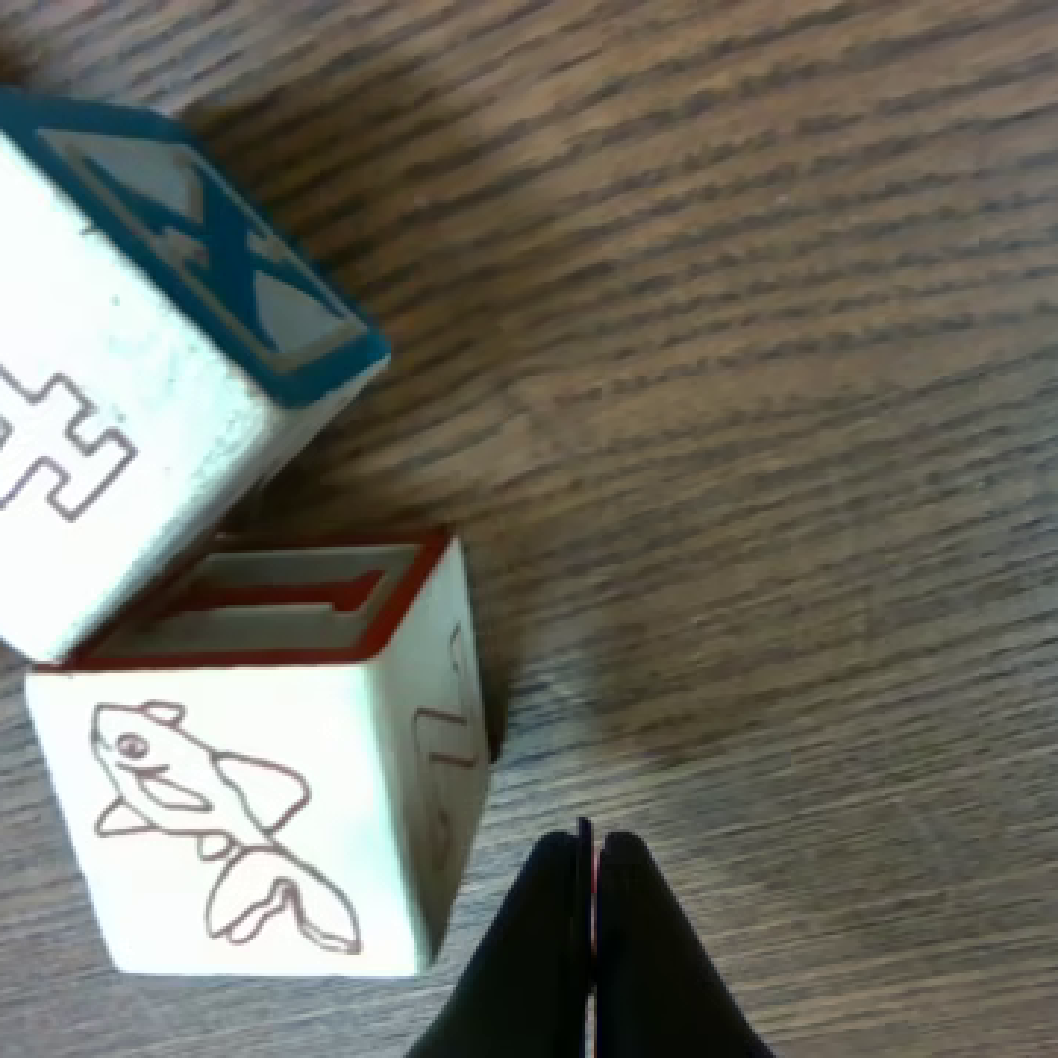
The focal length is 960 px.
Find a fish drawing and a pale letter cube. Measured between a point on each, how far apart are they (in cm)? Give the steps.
Fish drawing: at (207, 794), depth ≈ 7.6 cm
Pale letter cube: at (260, 724), depth ≈ 7.4 cm
Difference across the image ≈ 0.8 cm
Depth difference = 7.6 - 7.4 = 0.2 cm
Total distance = √(difference across the image² + depth difference²) = √(0.8² + 0.2²) = 0.8 cm
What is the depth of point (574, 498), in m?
0.097
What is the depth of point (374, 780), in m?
0.074
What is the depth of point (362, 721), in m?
0.073
